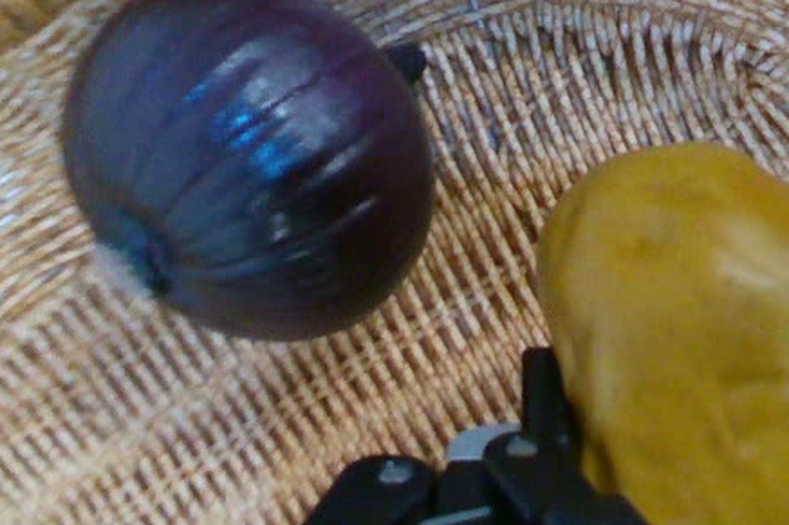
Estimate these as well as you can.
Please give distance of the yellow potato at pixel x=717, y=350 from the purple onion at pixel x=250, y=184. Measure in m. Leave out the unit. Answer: 0.089
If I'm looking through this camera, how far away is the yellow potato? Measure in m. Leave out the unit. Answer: 0.147
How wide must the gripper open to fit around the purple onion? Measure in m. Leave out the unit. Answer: 0.074
